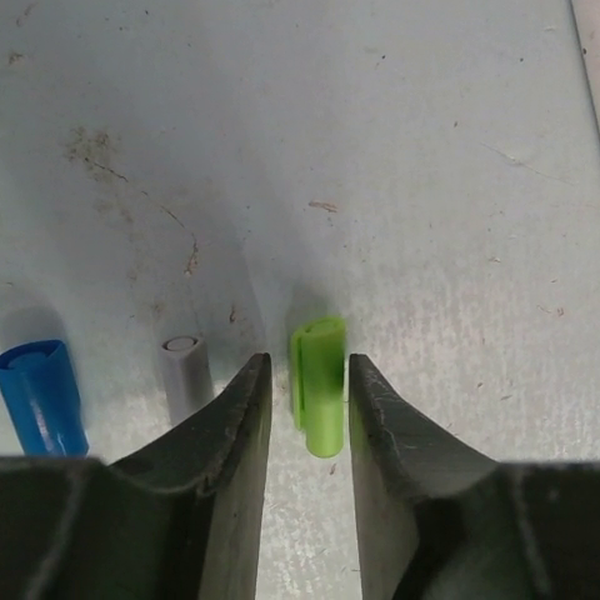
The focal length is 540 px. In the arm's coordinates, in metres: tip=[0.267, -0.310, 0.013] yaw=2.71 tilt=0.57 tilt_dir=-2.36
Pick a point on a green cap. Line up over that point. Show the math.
Green cap: pixel (316, 343)
Going straight down, the gripper lands at: (310, 364)
Error right in the picture ≈ 0.001 m
Error up in the picture ≈ 0.008 m
Picture right, in the arm's axes = (cos(yaw), sin(yaw)) = (cos(2.71), sin(2.71)) = (-0.908, 0.418)
Picture up, in the arm's axes = (-sin(yaw), cos(yaw)) = (-0.418, -0.908)
Move = error right × picture right + error up × picture up = 0.001 × (-0.908, 0.418) + 0.008 × (-0.418, -0.908) = (-0.004, -0.007) m
Goal = tip + move = (0.267, -0.310) + (-0.004, -0.007) = (0.263, -0.317) m
Distance to move = √((-0.004)² + (-0.007)²) = 0.008 m
Already lined up (within 0.02 m)? 0.008 < 0.02, so yes
